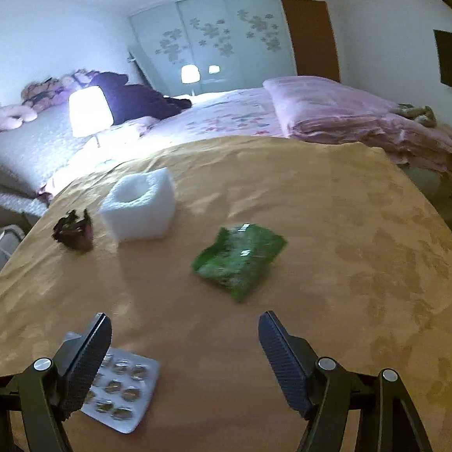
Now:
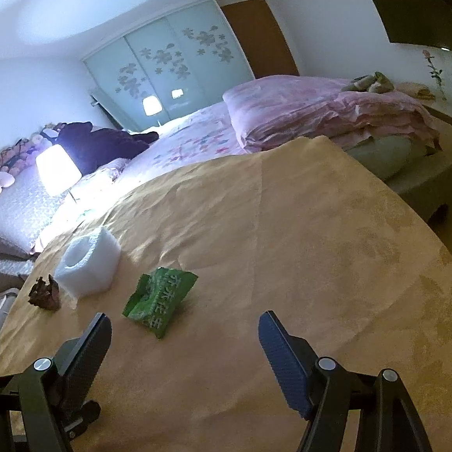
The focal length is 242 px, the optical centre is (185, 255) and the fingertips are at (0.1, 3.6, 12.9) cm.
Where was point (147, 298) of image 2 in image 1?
[226, 254]
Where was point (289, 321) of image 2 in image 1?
[372, 305]
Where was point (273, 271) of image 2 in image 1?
[355, 256]
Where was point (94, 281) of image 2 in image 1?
[150, 224]
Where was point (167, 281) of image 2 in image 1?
[261, 240]
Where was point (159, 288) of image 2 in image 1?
[252, 246]
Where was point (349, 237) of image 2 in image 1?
[413, 245]
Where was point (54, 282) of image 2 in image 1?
[88, 219]
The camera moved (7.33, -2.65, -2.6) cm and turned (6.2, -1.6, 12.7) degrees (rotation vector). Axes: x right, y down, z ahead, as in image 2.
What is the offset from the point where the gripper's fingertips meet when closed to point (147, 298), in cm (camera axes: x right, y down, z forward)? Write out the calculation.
In image 1: (226, 254)
Lens distortion: small
With the camera's turn undone = (226, 254) rotated by (-6.2, 1.6, -12.7) degrees = (235, 270)
Shift in x = 235 - 147 = 88 px
Pixels from centre = 235 - 185 = 50 px
Depth = (focal length * move right - pixels from centre * move ahead) / shift = (242 * 7.33 - 50 * (-2.6)) / 88 = (1773.86 - (-130)) / 88 = 1903.86 / 88 = 21.6 cm
Right of the camera = (x - centre x) * depth / focal length = (147 - 185) * 21.6 / 242 = -3.4 cm
Down from the camera = (y - centre y) * depth / focal length = (298 - 255) * 21.6 / 242 = 3.8 cm
Offset = (right, down, depth) - fingertips = (-3.4, 3.8, 21.6) - (0.1, 3.6, 12.9) = (-3.5, 0.2, 8.7) cm
Would closing now pinch that exact spot? no
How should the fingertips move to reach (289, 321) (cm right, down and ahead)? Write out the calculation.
In image 1: (372, 305)
Lens distortion: too large to triangulate
Depth ~ 15.2 cm
Right of the camera ~ 7.2 cm
Down from the camera ~ 4.6 cm
Offset = (right, down, depth) - fingertips = (7.2, 4.6, 15.2) - (0.1, 3.6, 12.9) = (7.1, 1.0, 2.3) cm
Would closing now pinch that exact spot? no
